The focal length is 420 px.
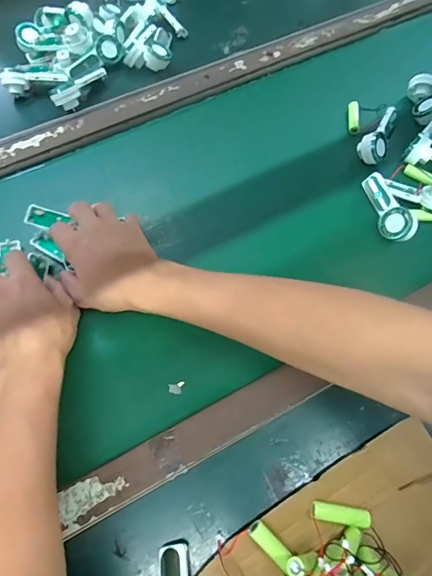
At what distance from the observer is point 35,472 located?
309 millimetres

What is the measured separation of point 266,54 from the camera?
2.163 feet

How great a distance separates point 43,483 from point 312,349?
0.737 ft

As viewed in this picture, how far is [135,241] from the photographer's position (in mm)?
432

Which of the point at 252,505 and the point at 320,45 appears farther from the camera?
the point at 320,45

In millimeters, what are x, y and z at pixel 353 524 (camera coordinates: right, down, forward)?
(117, 201, 355)

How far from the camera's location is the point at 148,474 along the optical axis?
389 mm

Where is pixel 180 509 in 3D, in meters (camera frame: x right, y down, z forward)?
(-0.032, 0.198, 0.376)

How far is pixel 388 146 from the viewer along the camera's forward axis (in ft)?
1.836

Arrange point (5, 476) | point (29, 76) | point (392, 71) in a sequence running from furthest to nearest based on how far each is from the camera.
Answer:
point (392, 71) > point (29, 76) > point (5, 476)

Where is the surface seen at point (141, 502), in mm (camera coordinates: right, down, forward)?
(-68, 195, 382)

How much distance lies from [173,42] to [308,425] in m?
0.621

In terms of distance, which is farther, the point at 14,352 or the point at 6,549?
the point at 14,352

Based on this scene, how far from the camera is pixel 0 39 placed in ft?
2.825

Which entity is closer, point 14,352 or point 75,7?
point 14,352

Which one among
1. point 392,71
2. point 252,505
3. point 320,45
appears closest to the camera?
point 252,505

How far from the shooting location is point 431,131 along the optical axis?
524mm

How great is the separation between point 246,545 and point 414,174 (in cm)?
46.9

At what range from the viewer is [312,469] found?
0.384 metres

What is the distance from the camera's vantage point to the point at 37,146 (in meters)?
0.580

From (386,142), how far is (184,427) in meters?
0.447

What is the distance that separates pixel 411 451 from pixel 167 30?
0.686m

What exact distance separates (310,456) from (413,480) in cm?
9.1
